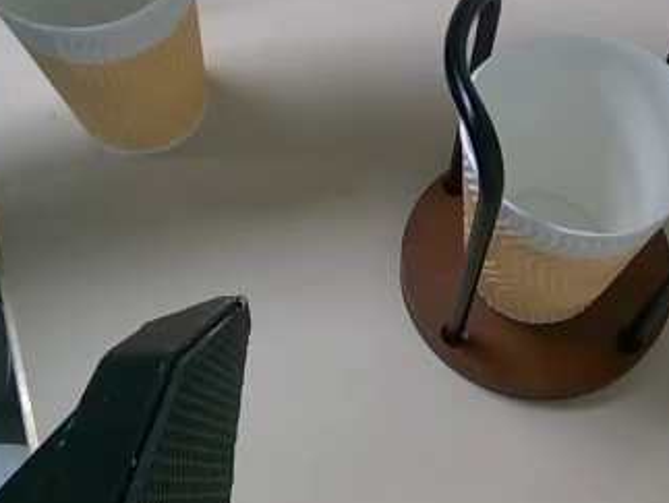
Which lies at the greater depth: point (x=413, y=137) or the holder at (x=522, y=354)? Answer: point (x=413, y=137)
